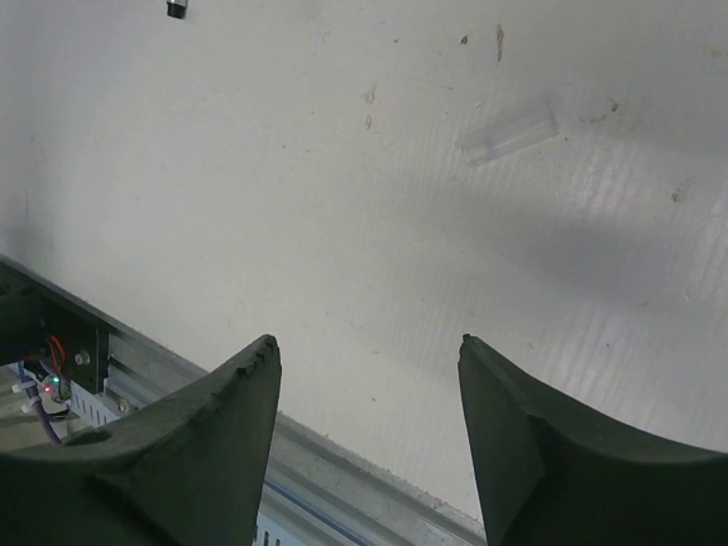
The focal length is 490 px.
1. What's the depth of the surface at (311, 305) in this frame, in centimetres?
29.5 cm
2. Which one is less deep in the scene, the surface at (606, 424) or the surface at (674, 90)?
the surface at (606, 424)
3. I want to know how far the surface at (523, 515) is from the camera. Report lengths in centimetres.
8.3 cm
